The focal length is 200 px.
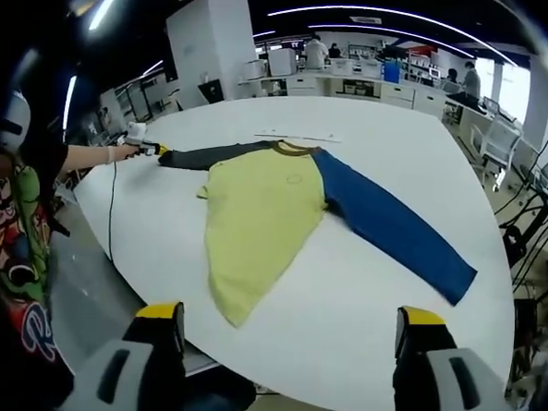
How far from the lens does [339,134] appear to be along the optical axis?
1.842 ft

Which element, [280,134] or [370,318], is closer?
[370,318]

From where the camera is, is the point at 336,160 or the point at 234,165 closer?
the point at 336,160

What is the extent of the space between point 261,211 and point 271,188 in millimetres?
62

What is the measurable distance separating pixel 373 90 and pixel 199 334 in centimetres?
516.3

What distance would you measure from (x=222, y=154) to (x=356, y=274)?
494 millimetres

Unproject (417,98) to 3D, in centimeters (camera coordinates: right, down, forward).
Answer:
(155.4, -123.7, 148.7)

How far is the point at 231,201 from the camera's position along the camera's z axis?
1.201 ft

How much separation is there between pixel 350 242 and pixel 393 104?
223.6cm

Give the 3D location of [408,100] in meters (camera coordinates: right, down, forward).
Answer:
(1.472, -1.218, 1.557)

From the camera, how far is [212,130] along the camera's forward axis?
0.784m

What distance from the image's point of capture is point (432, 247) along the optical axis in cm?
23.2

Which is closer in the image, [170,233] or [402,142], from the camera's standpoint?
[170,233]

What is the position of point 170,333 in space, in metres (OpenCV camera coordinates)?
(-0.050, 0.059, 0.068)

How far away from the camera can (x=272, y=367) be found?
0.168 meters

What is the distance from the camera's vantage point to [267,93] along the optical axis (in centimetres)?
313.6

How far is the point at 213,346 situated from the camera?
193 millimetres

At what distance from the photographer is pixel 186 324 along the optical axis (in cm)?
21.9

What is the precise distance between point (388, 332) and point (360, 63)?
8.483 ft

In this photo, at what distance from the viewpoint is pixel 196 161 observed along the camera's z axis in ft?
1.884

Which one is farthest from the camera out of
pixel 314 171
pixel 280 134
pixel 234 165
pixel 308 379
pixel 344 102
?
pixel 344 102

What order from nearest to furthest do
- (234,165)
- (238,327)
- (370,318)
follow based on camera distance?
(370,318) < (238,327) < (234,165)

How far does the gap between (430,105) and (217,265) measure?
2492 mm
